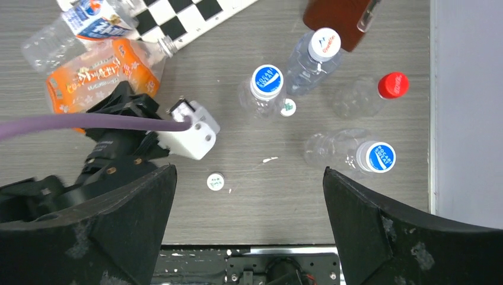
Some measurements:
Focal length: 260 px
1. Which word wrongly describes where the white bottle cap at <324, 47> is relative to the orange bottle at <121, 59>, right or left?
left
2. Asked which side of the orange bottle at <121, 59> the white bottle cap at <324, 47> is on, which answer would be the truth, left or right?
right
